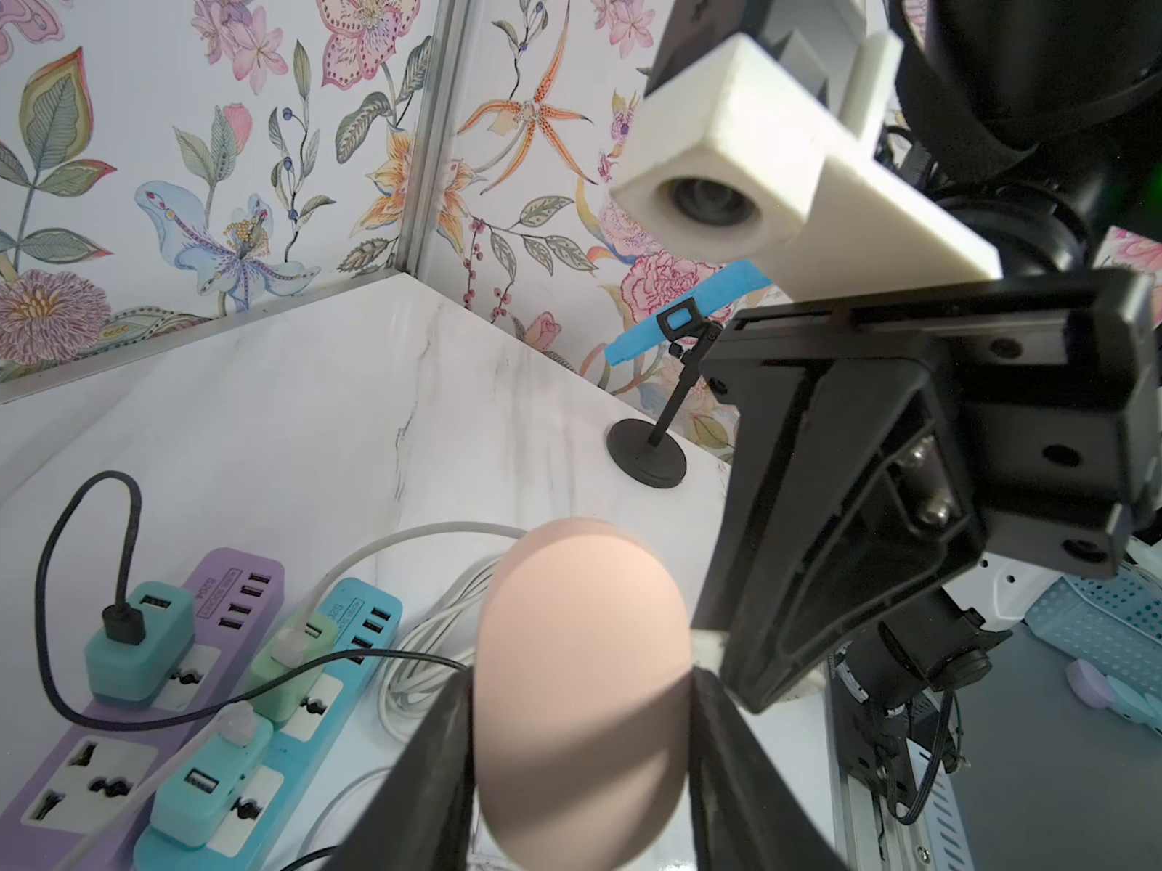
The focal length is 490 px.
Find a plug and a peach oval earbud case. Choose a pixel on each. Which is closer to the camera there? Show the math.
Plug: pixel (131, 666), depth ~ 22.5 cm
Peach oval earbud case: pixel (581, 676), depth ~ 8.0 cm
Depths: 8.0 < 22.5
Closer to the camera: peach oval earbud case
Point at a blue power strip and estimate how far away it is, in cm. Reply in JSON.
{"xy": [363, 609], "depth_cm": 33.0}
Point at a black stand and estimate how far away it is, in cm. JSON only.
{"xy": [648, 455], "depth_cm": 63.7}
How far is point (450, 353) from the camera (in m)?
0.66
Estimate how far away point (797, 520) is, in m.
0.12
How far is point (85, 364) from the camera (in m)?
0.44
